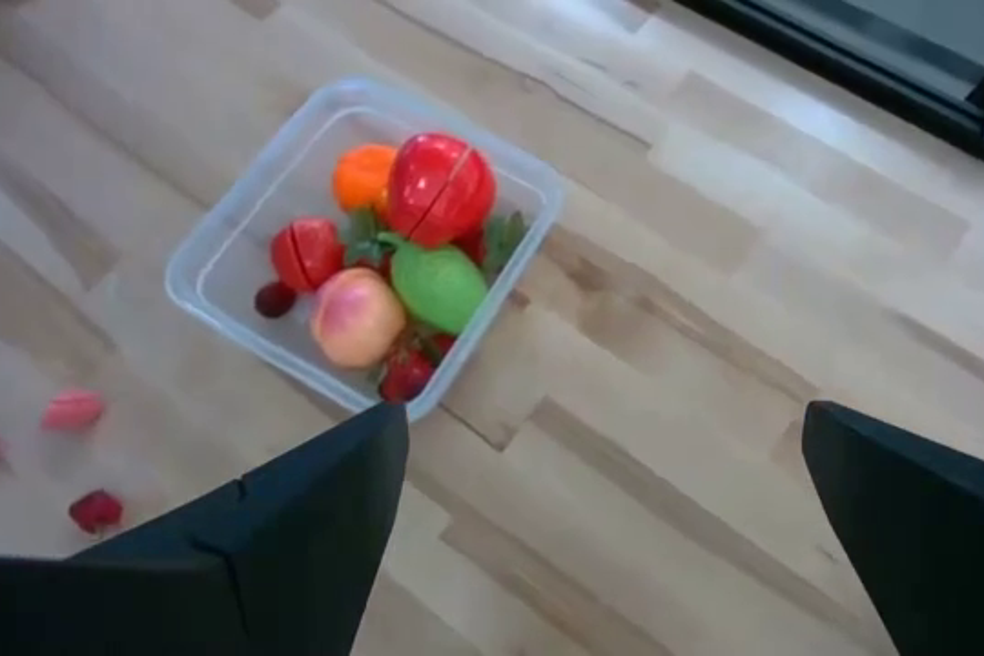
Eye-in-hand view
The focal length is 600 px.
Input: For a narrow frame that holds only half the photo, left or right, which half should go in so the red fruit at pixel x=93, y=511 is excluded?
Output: Right
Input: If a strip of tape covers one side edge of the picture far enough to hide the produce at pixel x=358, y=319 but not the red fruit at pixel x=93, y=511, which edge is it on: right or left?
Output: Right
